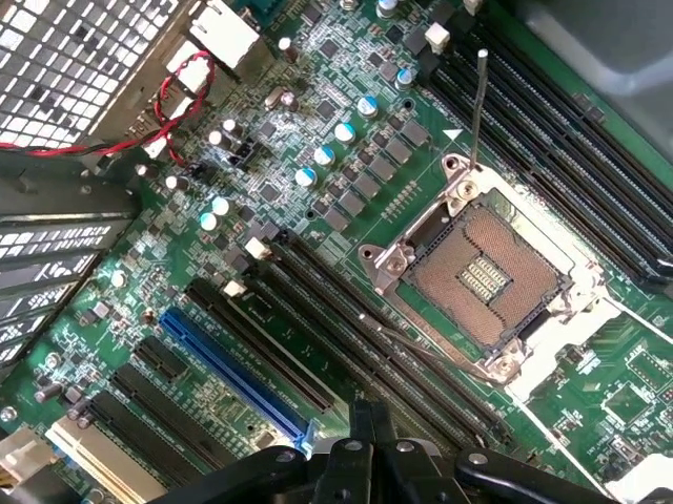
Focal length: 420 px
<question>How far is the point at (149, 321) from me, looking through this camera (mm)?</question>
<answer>207 millimetres</answer>
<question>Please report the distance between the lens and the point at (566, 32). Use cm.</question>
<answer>16.8 centimetres</answer>
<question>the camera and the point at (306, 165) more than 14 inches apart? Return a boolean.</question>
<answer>false</answer>
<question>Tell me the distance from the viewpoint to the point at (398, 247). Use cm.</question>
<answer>18.9 centimetres</answer>
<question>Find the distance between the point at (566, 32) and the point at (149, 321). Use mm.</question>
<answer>229 millimetres</answer>
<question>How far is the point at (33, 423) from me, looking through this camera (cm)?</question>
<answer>22.0 centimetres</answer>
